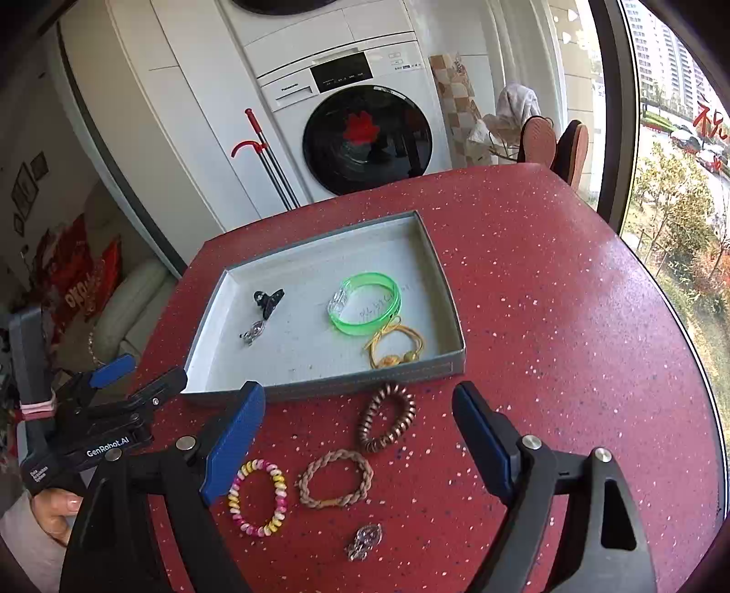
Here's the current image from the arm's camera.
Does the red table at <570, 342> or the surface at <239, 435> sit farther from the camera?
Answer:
The red table at <570, 342>
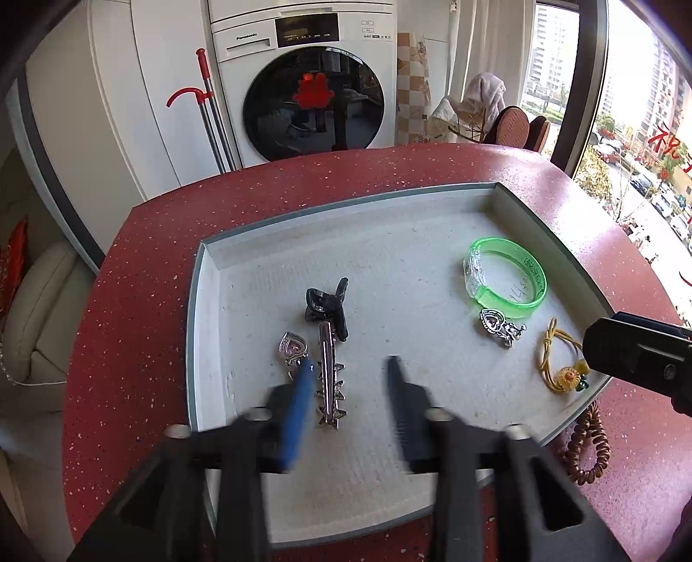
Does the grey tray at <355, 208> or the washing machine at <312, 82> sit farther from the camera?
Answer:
The washing machine
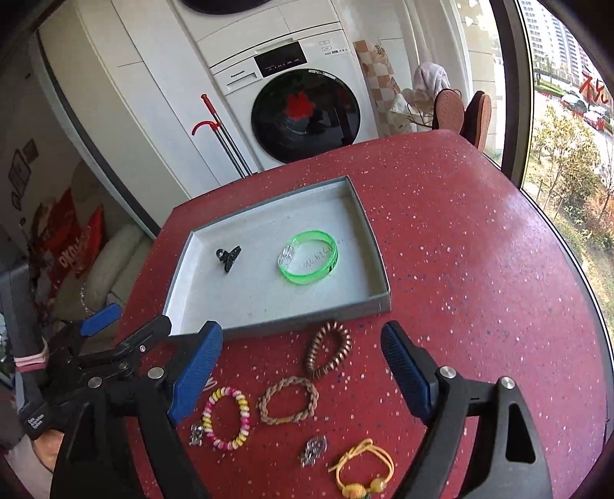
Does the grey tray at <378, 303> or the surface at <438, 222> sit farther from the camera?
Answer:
The surface at <438, 222>
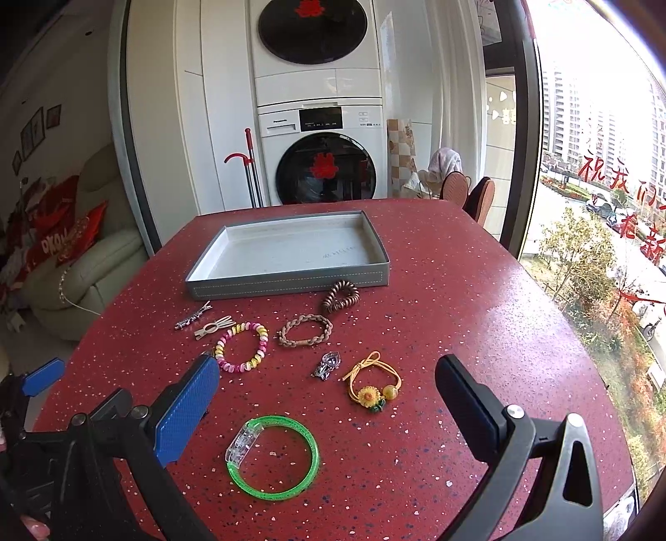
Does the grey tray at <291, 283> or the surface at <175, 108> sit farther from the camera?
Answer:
The surface at <175, 108>
